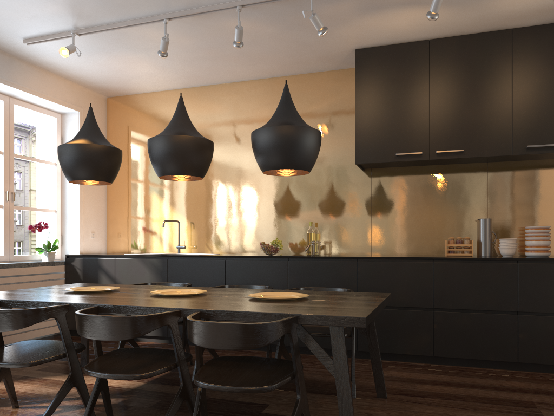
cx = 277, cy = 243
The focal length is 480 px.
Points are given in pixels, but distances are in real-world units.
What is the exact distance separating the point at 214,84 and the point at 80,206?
2.04m

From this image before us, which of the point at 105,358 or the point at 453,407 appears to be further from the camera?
the point at 453,407

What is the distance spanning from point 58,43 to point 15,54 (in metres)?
0.58

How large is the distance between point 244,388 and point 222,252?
134 inches

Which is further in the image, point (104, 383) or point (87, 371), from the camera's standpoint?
point (104, 383)

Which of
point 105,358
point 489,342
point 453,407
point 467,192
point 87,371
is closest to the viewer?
point 87,371

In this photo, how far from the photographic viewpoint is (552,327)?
3661 mm

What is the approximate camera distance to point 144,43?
427 centimetres

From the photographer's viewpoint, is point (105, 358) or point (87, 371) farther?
point (105, 358)

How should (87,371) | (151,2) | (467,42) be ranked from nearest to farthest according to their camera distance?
(87,371) < (151,2) < (467,42)

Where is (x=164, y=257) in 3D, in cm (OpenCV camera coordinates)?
(-113, 14, 480)

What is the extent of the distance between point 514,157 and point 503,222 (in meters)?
0.59

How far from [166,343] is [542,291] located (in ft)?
11.2

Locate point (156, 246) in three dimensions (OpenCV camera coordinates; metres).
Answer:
(-1.41, 0.03, 5.62)

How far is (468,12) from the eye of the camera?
370 centimetres

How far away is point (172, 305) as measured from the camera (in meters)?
2.48

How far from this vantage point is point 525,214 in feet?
14.3

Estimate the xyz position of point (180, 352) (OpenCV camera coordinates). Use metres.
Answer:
(-0.48, 0.54, 2.37)

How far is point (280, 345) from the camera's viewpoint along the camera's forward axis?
3.37 m

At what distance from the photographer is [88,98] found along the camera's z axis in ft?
18.2

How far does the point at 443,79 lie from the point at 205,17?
6.80 ft

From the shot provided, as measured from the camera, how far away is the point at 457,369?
3802mm

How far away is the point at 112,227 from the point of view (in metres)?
5.82
